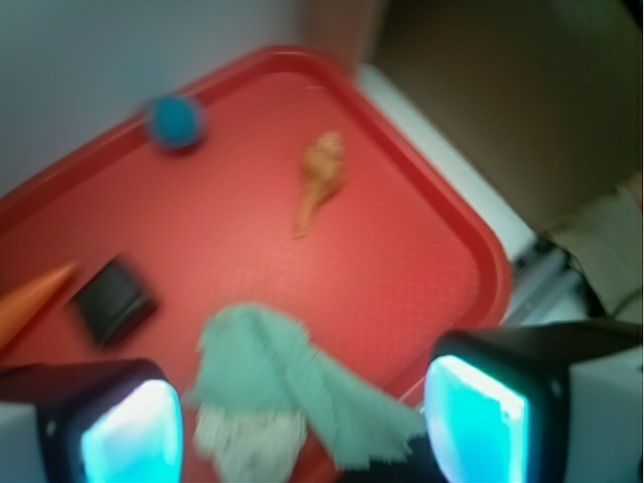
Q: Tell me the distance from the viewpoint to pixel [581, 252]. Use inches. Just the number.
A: 9.9
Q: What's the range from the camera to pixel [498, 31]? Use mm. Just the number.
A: 207
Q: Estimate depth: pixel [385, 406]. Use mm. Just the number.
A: 198
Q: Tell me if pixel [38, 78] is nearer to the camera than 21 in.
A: yes
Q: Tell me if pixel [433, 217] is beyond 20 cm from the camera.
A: yes
